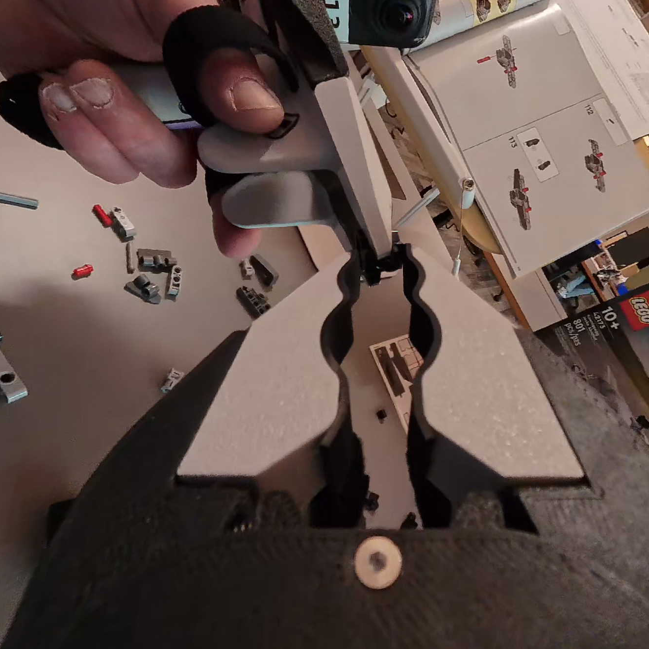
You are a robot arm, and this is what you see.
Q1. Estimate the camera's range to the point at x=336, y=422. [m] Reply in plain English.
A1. The distance from the camera to the point at x=336, y=422 is 0.074 m.

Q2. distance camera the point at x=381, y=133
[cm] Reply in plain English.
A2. The point at x=381, y=133 is at a depth of 71.1 cm.

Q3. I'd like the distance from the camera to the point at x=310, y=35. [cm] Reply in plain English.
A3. The depth of the point at x=310, y=35 is 13.3 cm.

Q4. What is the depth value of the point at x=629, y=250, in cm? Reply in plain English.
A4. In this image, the depth of the point at x=629, y=250 is roughly 355.9 cm.

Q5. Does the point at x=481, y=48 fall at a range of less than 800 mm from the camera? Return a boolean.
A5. True

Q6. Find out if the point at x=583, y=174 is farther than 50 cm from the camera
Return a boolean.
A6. False

